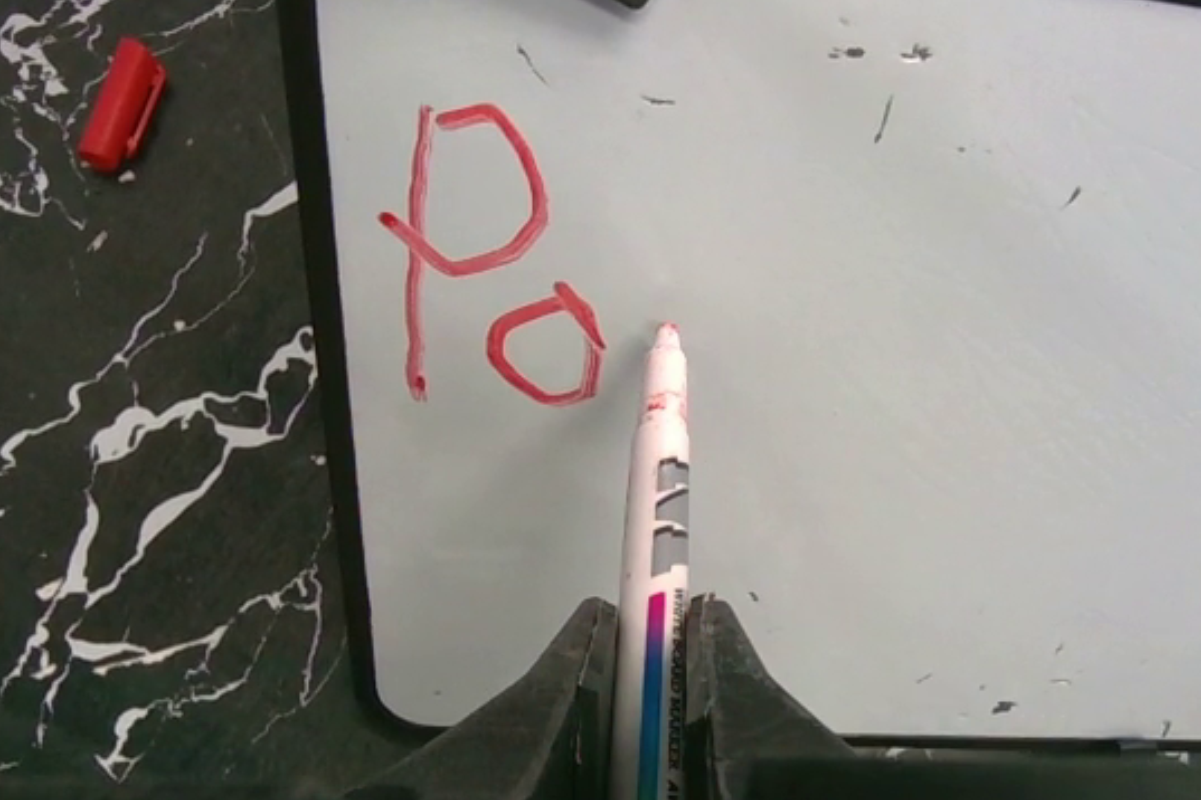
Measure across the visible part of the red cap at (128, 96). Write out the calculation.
True span ≈ 4.3 cm
Edge pixels: (97, 171), (148, 49)
Span in the image = √((148 - 97)² + (171 - 49)²) = 132 px
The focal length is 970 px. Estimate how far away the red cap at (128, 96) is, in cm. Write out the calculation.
Depth = focal length × true span / span in the image = 970 × 4.3 / 132 = 31.6 cm
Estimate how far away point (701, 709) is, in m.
0.100
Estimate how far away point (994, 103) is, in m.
0.170
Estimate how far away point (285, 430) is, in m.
0.301
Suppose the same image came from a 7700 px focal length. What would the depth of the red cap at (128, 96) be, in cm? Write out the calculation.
Depth = focal length × true span / span in the image = 7700 × 4.3 / 132 = 250.8 cm
